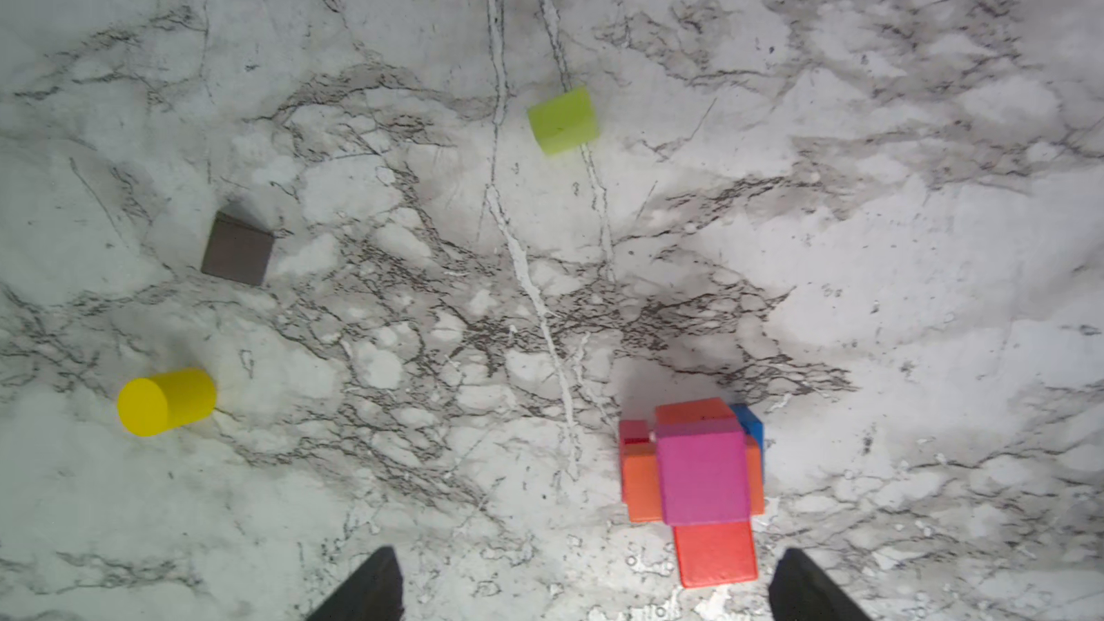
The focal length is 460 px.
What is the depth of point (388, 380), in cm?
26.4
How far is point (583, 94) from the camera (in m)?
0.216
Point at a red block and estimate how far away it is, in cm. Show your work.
Pixel: (716, 552)
Edge pixels: (678, 558), (754, 548)
Apparent span = sqrt((754 - 678)^2 + (558 - 548)^2) = 77 px
Actual span ≈ 2.8 cm
Depth = focal length * actual span / apparent span = 460 * 2.8 / 77 = 16.7 cm
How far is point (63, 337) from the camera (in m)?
0.284
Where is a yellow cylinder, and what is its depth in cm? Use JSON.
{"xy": [167, 399], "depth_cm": 24.5}
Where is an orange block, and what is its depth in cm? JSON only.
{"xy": [639, 485], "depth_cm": 20.6}
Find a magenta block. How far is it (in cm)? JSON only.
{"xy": [703, 472], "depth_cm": 15.5}
